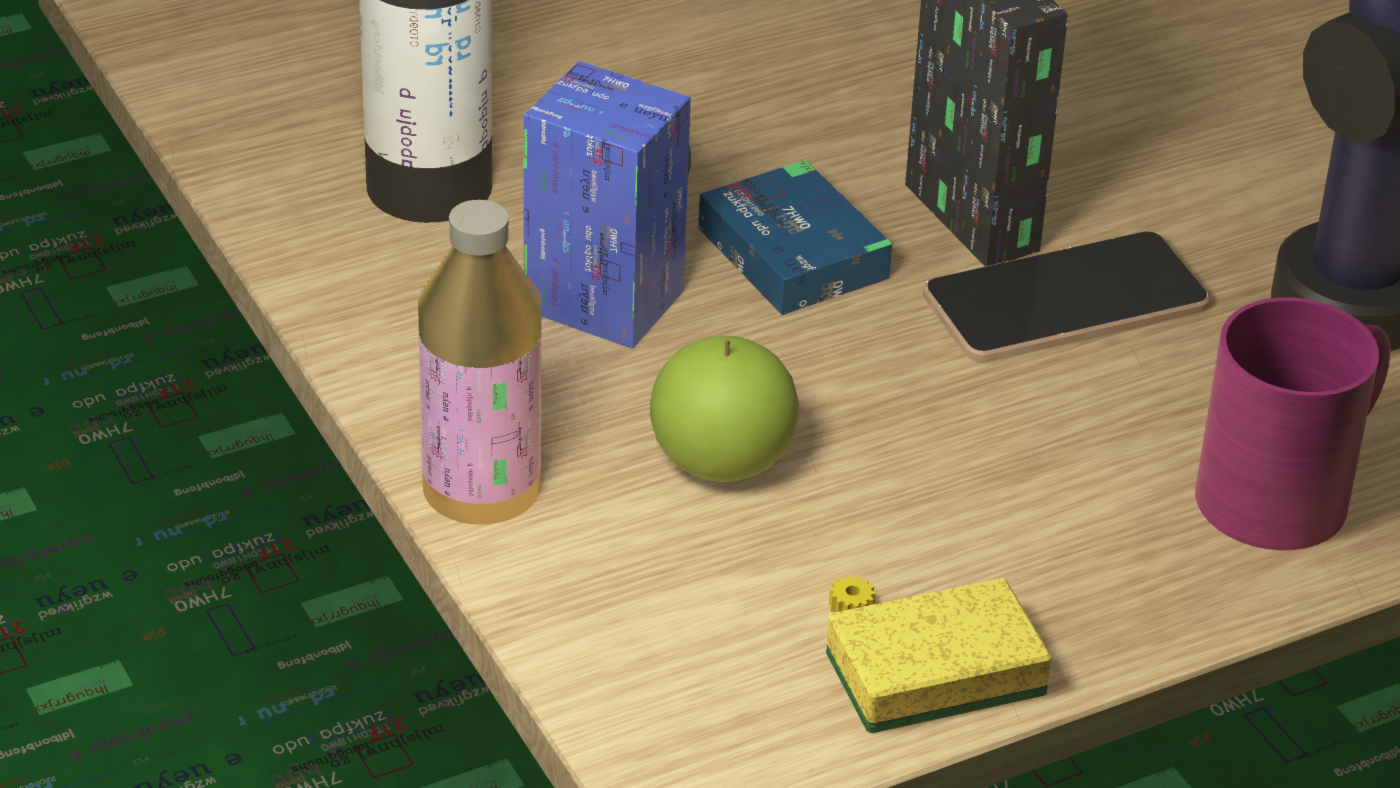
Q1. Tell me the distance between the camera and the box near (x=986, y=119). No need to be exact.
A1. Roughly 195 centimetres.

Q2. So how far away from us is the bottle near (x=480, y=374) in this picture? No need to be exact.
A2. Looks like 175 centimetres.

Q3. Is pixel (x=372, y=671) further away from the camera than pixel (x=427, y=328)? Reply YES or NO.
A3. YES.

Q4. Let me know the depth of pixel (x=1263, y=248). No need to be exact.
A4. The camera is 203 centimetres from pixel (x=1263, y=248).

